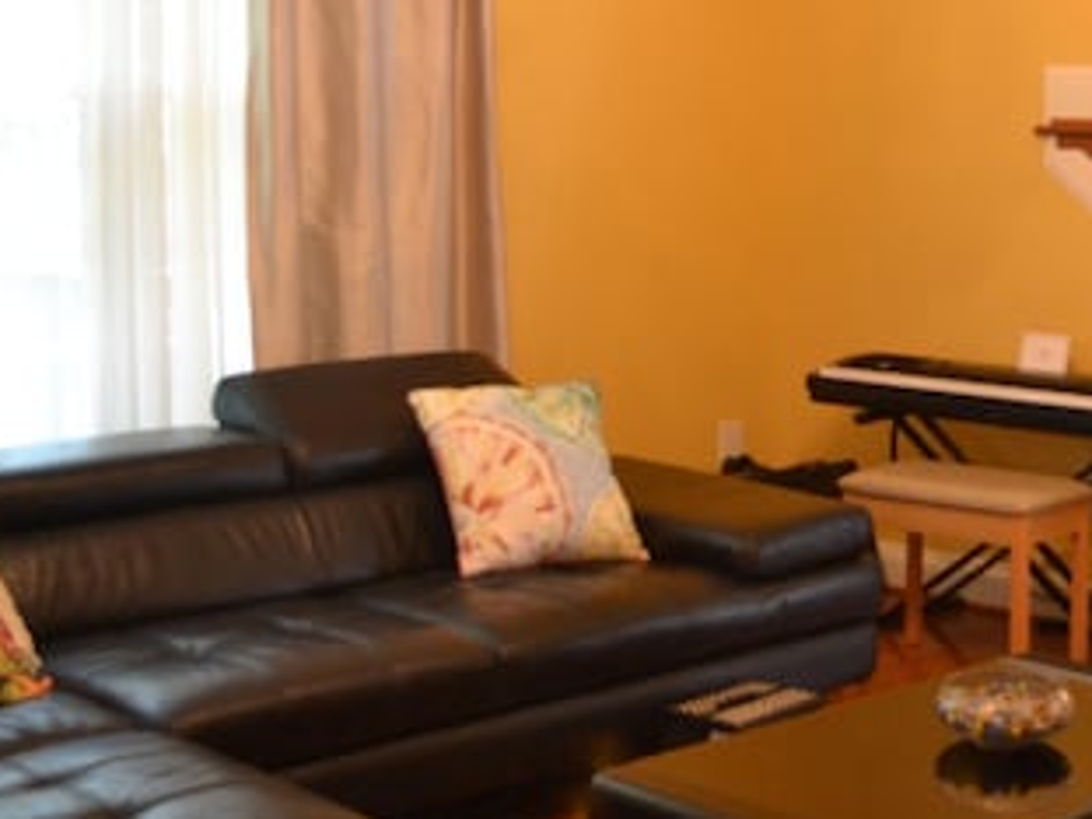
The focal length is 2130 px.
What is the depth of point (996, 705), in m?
3.129
